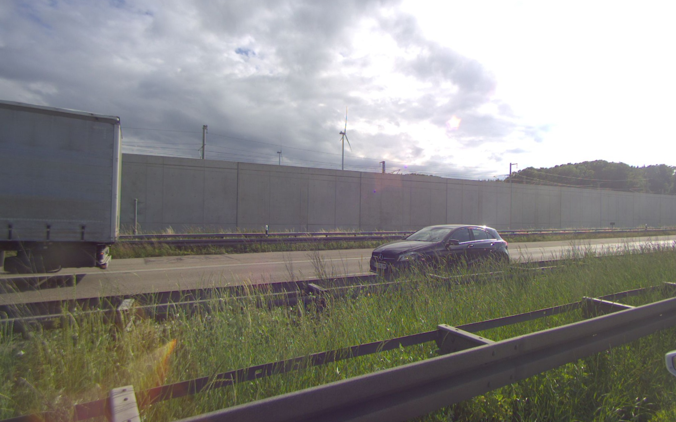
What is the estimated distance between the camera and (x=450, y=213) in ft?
113

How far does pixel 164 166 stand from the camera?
30.1ft

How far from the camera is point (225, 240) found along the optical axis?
58.6 ft

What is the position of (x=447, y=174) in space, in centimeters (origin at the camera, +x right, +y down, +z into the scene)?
(1061, -337, 3432)

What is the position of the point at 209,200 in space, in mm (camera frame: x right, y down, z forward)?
(-8413, -695, 23231)

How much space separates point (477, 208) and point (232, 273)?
105 ft

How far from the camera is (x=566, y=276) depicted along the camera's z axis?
4.57m

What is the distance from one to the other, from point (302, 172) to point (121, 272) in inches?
688

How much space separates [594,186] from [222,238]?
170 ft

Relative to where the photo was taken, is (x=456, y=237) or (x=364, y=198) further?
(x=364, y=198)

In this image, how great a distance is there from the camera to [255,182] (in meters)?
24.8

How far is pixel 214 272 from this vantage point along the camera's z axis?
32.7 ft

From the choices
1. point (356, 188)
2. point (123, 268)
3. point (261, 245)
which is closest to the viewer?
point (123, 268)

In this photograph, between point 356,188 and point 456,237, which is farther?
point 356,188

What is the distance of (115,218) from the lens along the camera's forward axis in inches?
339

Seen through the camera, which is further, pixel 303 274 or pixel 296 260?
pixel 296 260

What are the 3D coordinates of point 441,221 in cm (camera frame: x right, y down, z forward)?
(989, 95, 3383)

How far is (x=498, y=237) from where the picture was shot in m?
9.69

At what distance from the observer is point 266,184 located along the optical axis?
25164 mm

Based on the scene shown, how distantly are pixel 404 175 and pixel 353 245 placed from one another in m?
12.6

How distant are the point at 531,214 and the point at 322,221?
2763 centimetres

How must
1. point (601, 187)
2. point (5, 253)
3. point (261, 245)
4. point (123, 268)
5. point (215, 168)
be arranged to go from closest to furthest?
1. point (5, 253)
2. point (123, 268)
3. point (261, 245)
4. point (215, 168)
5. point (601, 187)

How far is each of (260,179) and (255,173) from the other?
0.52m
